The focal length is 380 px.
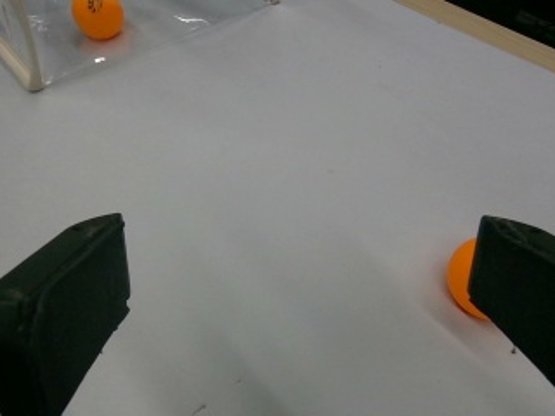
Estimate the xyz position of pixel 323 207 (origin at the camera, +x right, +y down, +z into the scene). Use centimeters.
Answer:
(2.7, -0.1, 22.6)

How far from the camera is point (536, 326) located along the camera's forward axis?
7.5 centimetres

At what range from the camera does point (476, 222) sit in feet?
0.747

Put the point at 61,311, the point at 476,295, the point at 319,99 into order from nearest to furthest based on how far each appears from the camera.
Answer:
the point at 61,311
the point at 476,295
the point at 319,99

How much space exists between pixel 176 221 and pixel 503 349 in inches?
7.06

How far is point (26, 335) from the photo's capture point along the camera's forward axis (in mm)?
55

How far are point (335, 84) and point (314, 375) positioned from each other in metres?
0.219

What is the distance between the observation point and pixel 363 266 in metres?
0.205

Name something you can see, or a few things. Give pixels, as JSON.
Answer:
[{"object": "ball", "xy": [462, 279]}, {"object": "bag", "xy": [97, 16]}]

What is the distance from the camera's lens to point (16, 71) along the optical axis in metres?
0.273

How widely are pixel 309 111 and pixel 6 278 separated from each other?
0.794 ft

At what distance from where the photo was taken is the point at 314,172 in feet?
0.795

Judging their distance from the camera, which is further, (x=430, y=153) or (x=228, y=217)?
(x=430, y=153)

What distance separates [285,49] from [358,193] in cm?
16.3

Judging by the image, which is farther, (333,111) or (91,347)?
(333,111)

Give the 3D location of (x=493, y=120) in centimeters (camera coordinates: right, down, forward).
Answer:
(16.3, -6.6, 28.8)

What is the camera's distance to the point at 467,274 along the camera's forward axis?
183 millimetres

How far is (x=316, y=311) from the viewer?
187 millimetres
